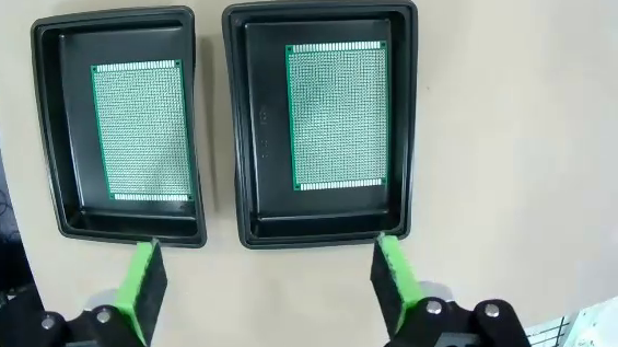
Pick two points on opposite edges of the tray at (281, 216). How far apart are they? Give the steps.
Real size ≈ 13.5 cm
Edges: (235, 126), (414, 117)
Size in the image = √((414 - 235)² + (126 - 117)²) = 179 px
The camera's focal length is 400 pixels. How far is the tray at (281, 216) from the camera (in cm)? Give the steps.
Depth = focal length × real size / size in the image = 400 × 13.5 / 179 = 30.2 cm
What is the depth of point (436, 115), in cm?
31.4
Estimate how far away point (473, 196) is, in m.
0.334
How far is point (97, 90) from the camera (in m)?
0.296
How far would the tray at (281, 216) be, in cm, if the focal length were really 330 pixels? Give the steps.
Depth = focal length × real size / size in the image = 330 × 13.5 / 179 = 24.9 cm
